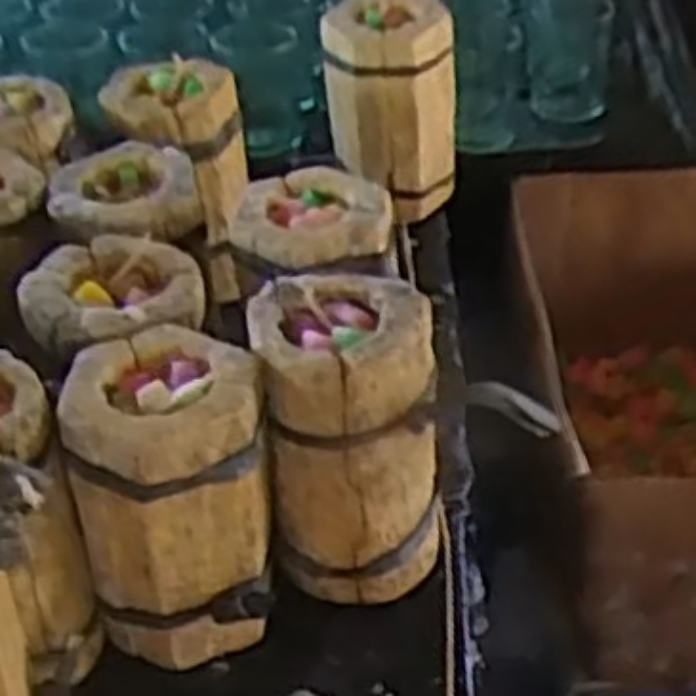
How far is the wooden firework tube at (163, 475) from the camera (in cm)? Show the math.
Edges: (154, 326), (187, 671)
True size ≈ 17.4 cm
Size in pixels = sqrt((187 - 154)^2 + (671 - 326)^2) = 347 px
Focal length ≈ 1250 px
Distance from the camera = focal length * true size / size in pixels = 1250 * 17.4 / 347 = 62.7 cm
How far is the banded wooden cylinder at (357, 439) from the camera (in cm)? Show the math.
Edges: (336, 274), (363, 605)
True size ≈ 17.5 cm
Size in pixels = sqrt((363 - 336)^2 + (605 - 274)^2) = 332 px
Distance from the camera = focal length * true size / size in pixels = 1250 * 17.5 / 332 = 65.9 cm
